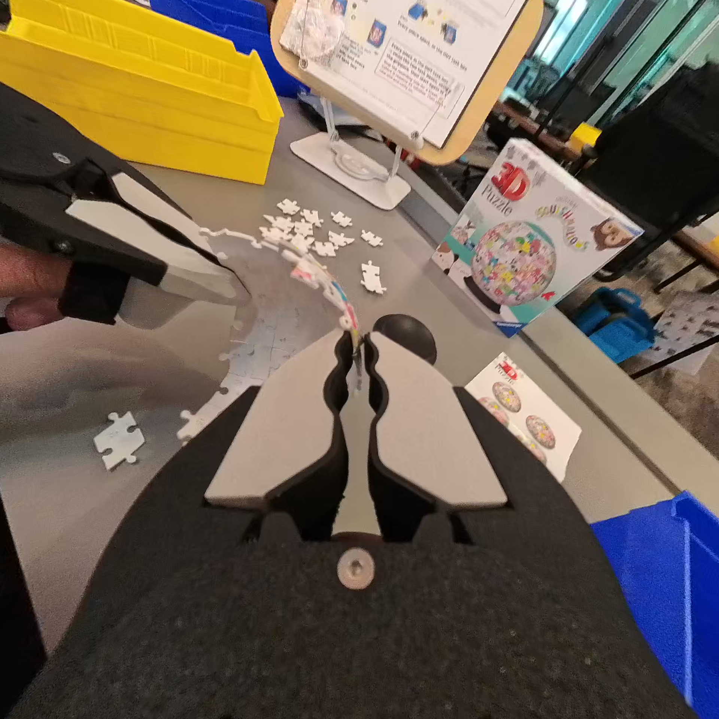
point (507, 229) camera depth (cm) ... 42.3
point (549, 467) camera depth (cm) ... 35.6
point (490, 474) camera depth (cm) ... 6.9
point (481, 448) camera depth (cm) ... 7.5
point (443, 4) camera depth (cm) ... 41.1
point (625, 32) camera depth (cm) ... 123.1
